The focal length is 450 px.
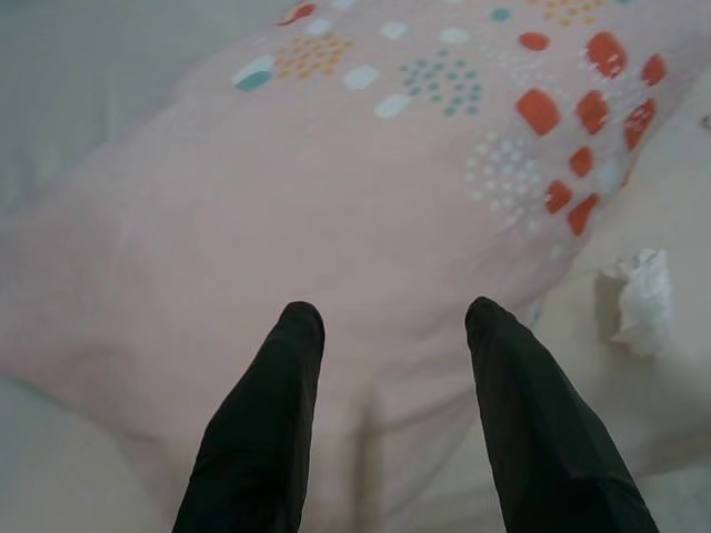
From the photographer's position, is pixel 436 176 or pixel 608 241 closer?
pixel 436 176

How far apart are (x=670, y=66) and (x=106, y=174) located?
407 millimetres

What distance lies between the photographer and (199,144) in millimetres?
296

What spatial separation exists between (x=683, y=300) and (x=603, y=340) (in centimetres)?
7.2

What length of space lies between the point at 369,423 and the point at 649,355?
0.226 meters

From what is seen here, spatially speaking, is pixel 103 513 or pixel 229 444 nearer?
pixel 229 444

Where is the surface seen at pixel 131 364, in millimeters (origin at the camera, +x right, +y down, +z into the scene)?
(-113, 48, 233)

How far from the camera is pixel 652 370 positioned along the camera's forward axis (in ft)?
1.069

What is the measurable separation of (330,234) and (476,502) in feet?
0.710

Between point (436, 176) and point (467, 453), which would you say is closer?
point (436, 176)

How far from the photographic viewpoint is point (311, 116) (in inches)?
11.42

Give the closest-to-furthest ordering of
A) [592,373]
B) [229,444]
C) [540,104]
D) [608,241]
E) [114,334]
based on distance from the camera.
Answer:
1. [229,444]
2. [114,334]
3. [540,104]
4. [592,373]
5. [608,241]

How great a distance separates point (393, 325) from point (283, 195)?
0.096m

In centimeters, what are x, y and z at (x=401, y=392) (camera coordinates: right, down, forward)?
(2.4, 6.3, 23.9)

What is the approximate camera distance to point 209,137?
0.299 m

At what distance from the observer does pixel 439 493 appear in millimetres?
313

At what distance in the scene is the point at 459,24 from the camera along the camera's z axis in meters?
0.315

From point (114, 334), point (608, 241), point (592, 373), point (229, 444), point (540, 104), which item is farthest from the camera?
point (608, 241)

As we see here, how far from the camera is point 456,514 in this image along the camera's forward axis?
0.321 meters

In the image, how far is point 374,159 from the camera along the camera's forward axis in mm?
267

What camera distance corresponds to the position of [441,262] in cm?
24.9

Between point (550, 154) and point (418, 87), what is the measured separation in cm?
9.3

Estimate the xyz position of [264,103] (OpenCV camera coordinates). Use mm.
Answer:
(-59, -110, 303)
